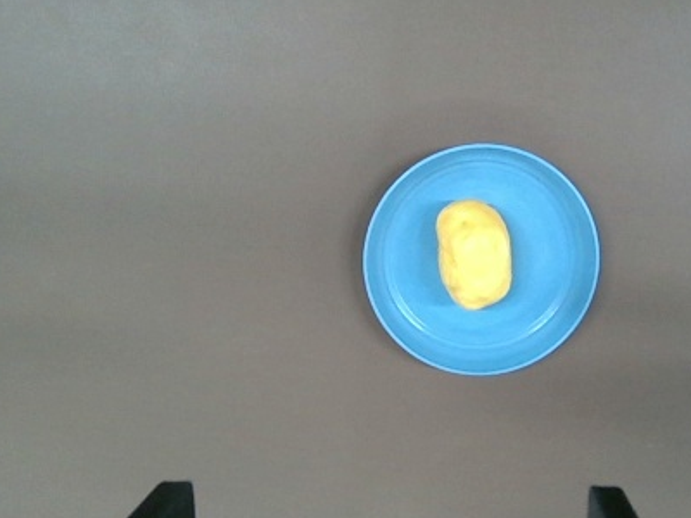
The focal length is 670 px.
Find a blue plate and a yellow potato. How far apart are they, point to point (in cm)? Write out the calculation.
Blue plate: at (503, 337), depth ≈ 58.8 cm
Yellow potato: at (474, 239), depth ≈ 53.2 cm
Gap in the image plane ≈ 9.0 cm
Depth gap = 58.8 - 53.2 = 5.6 cm
Straight-line distance = √(gap in the image plane² + depth gap²) = √(9.0² + 5.6²) = 10.6 cm
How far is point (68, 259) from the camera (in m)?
0.57
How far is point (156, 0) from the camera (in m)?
0.53
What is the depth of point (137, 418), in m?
0.60
